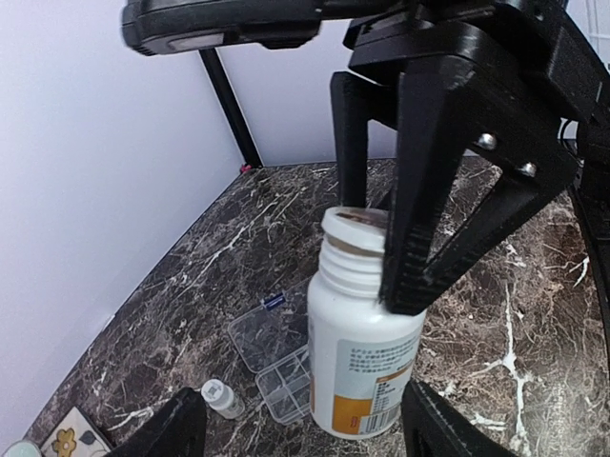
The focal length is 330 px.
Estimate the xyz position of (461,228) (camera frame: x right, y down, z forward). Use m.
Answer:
(0.056, -0.001, 0.102)

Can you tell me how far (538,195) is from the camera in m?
0.081

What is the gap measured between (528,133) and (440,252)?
5.0cm

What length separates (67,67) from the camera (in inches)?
17.03

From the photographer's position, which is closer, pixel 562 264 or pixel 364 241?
pixel 364 241

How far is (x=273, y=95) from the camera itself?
747 millimetres

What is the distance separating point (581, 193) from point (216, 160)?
766mm

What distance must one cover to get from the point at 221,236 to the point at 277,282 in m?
0.196

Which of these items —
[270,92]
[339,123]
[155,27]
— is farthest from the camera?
[270,92]

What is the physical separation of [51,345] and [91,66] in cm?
50.7

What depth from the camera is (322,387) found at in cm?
13.0

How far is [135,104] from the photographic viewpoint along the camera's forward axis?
57.2cm

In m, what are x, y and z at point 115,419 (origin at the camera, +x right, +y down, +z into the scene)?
(-0.238, 0.248, 0.333)

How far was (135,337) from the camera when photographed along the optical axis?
452 millimetres

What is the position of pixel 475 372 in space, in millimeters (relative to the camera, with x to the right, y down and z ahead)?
(170, 137, 261)

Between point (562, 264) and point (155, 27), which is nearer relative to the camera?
point (155, 27)

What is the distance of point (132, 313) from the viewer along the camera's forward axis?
1.644ft

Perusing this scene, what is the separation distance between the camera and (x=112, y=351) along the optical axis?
0.439m

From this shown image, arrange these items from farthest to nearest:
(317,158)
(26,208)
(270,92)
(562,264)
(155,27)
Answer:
1. (317,158)
2. (270,92)
3. (26,208)
4. (562,264)
5. (155,27)

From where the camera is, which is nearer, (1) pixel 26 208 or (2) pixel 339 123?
(2) pixel 339 123

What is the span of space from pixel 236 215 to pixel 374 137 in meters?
0.341

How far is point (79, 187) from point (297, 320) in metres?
0.435

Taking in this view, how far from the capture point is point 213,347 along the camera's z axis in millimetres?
396
